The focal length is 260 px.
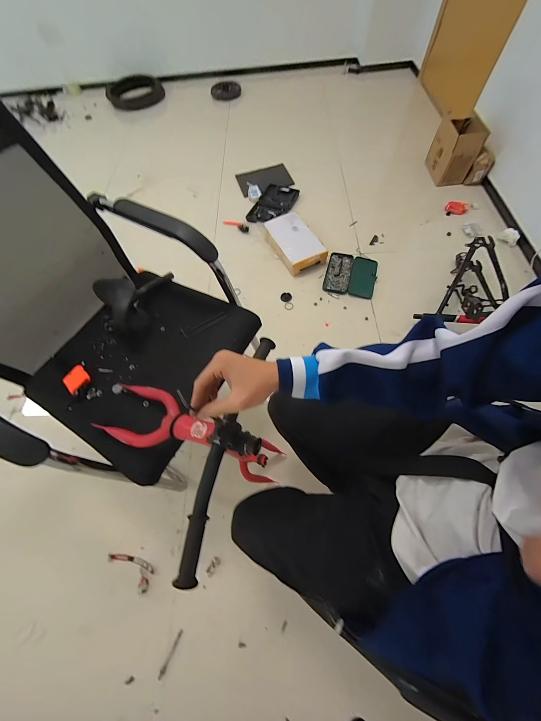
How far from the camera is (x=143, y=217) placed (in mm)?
572

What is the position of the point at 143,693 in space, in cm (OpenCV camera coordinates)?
(-35.0, 91.7, 71.4)

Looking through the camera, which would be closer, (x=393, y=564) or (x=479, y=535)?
(x=479, y=535)

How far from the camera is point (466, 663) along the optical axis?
318 millimetres

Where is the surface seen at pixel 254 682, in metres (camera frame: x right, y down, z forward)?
(-0.044, 0.887, 0.715)

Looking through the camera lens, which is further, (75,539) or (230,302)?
(75,539)

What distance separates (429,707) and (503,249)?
5.650 ft

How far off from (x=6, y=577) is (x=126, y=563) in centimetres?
35.8

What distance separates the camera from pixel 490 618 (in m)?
0.304

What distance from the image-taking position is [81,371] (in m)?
0.626

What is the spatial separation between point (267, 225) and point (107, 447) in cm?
128.8

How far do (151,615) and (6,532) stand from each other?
0.540 m

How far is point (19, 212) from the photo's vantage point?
56.6 centimetres

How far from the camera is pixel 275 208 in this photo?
61.31 inches

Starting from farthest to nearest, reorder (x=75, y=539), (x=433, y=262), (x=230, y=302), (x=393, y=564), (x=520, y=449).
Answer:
(x=433, y=262)
(x=75, y=539)
(x=230, y=302)
(x=393, y=564)
(x=520, y=449)

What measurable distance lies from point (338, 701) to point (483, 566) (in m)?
0.764

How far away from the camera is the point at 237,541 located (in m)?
0.513

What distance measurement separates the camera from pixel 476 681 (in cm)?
31.2

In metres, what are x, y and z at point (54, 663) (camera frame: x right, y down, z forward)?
(-0.617, 0.867, 0.741)

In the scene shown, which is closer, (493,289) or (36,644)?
(36,644)

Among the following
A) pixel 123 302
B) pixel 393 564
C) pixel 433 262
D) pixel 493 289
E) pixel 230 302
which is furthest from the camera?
pixel 433 262

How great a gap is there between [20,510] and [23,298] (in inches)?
28.29

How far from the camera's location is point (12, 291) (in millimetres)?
596
